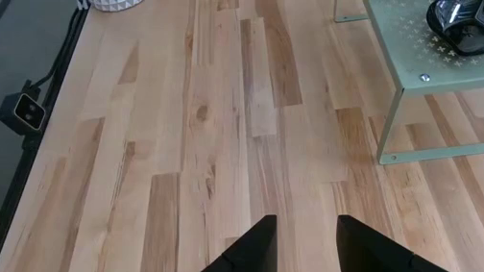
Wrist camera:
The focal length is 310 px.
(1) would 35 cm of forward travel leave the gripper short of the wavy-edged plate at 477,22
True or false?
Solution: False
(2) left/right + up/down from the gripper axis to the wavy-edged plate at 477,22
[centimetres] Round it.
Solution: right 17; up 9
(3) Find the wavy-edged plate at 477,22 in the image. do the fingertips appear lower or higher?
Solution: Lower
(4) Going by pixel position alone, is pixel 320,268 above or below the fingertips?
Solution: Below
